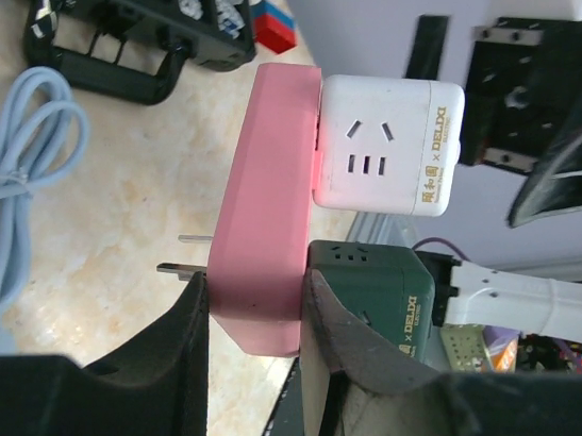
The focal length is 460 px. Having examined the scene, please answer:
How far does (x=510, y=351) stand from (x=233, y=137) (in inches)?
27.45

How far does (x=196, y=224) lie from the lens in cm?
44.5

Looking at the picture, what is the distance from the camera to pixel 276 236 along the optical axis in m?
0.135

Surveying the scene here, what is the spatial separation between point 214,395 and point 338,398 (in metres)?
0.385

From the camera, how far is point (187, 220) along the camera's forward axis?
0.435 m

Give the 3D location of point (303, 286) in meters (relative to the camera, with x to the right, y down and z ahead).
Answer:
(0.003, 0.020, 0.135)

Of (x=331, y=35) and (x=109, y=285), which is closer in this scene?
(x=109, y=285)

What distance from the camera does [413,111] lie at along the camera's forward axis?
0.512 feet

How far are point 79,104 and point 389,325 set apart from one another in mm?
267

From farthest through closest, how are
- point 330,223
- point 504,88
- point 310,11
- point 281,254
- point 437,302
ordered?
point 310,11 > point 330,223 > point 437,302 > point 504,88 > point 281,254

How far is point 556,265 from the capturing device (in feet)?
2.877

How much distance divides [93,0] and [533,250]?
2.734 feet

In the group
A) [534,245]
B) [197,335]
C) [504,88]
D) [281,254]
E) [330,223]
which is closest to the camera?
[197,335]

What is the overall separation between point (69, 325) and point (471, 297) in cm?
42.6

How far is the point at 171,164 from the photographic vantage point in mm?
432

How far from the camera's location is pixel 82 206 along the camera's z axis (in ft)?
1.131

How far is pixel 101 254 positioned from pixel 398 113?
0.276 meters

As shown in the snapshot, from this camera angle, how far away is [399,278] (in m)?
0.201

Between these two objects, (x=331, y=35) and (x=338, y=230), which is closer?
(x=338, y=230)

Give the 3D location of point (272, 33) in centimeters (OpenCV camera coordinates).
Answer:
(-2.4, -23.2, 57.9)

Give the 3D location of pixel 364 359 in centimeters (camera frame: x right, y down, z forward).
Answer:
(1.2, 2.4, 7.9)

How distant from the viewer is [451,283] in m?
0.550

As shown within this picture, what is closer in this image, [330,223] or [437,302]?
[437,302]
